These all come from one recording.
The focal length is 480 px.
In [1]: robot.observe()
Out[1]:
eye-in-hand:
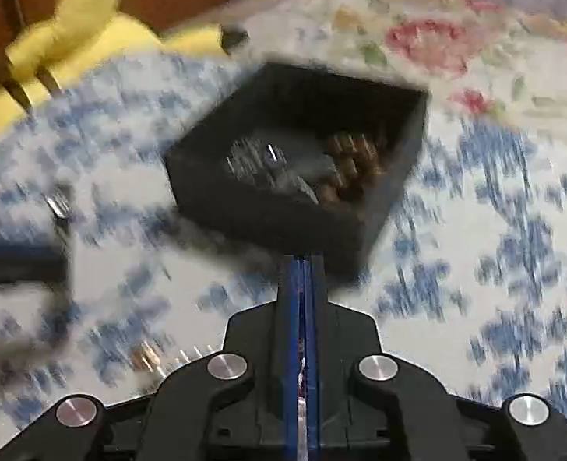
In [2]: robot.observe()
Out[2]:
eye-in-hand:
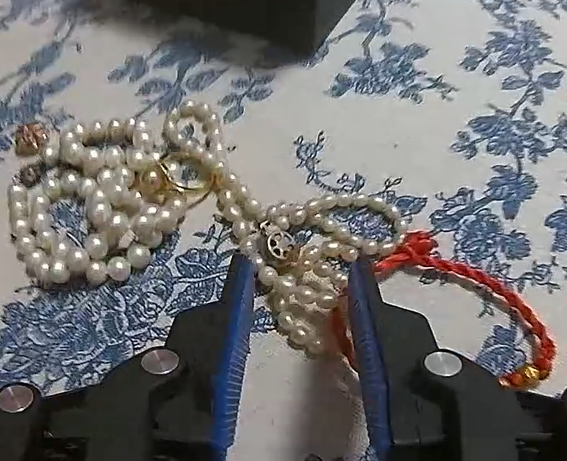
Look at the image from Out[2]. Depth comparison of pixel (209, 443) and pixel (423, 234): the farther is pixel (423, 234).
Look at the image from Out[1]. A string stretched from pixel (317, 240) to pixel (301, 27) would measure 99.4cm.
